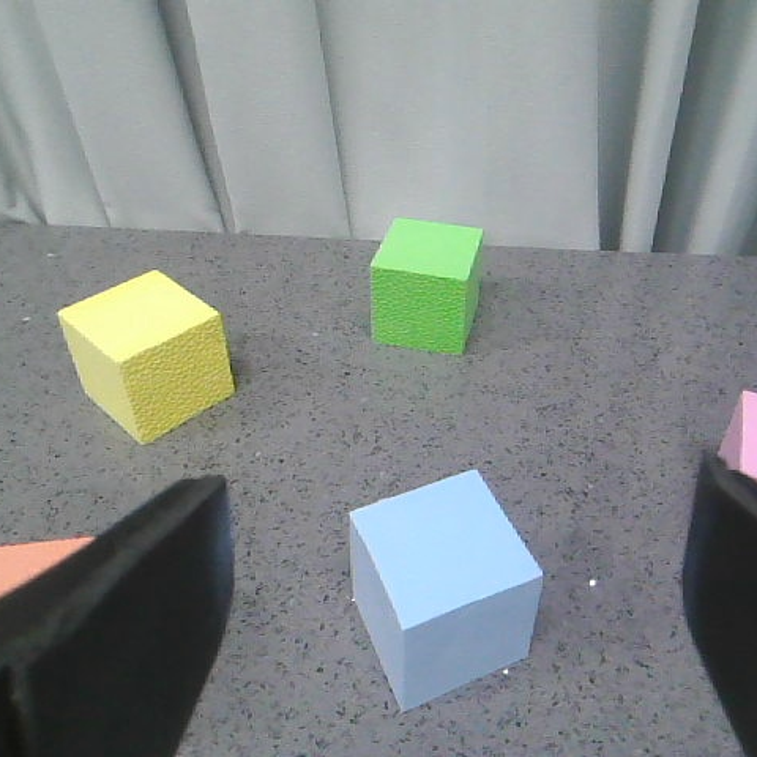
Query: Suppose the pale blue block seen at column 445, row 574 and the yellow cube seen at column 147, row 346 swapped positions. From the camera's view, which side of the pale blue block seen at column 445, row 574 would the yellow cube seen at column 147, row 346 sit on, left or right?
A: right
B: left
Result: A: right
Query: Which way in the image should the yellow cube seen at column 147, row 346 be dragged so it ends up nearer the pale blue block seen at column 445, row 574, right or left?
A: left
B: right
Result: B: right
